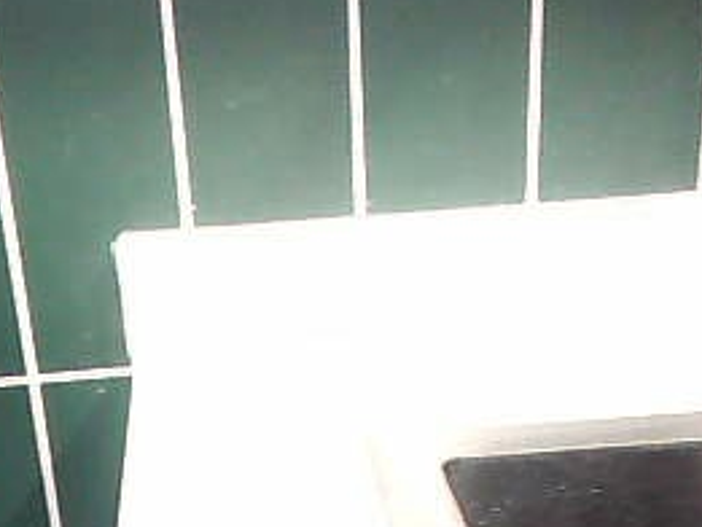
the spot at (208, 12) minus the spot at (547, 479) depth	8.5 cm
the spot at (566, 92) depth (from camera)	54.4 cm
viewer distance to the spot at (523, 100)	54.4 cm
Euclidean the spot at (536, 221)–the spot at (550, 170)	2.3 cm
the spot at (463, 369) camera distance	51.5 cm
lens-to-spot at (536, 221) distance	55.5 cm
